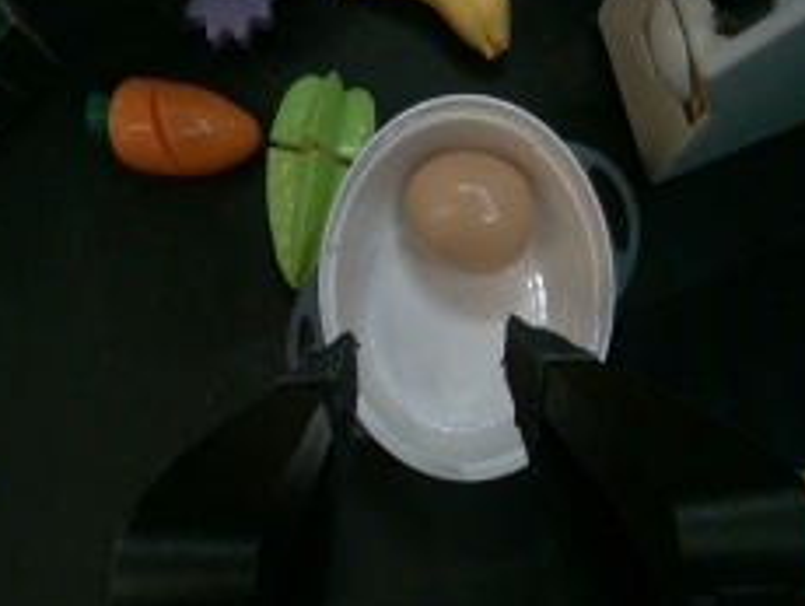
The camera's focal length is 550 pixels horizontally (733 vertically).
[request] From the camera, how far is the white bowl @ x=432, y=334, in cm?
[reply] Depth: 25.5 cm.
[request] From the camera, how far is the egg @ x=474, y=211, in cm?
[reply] Depth: 23.3 cm.
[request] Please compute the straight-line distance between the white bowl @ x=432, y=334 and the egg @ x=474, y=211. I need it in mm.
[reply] Around 49 mm.
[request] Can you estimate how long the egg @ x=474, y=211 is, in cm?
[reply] I make the egg @ x=474, y=211 about 5.6 cm.
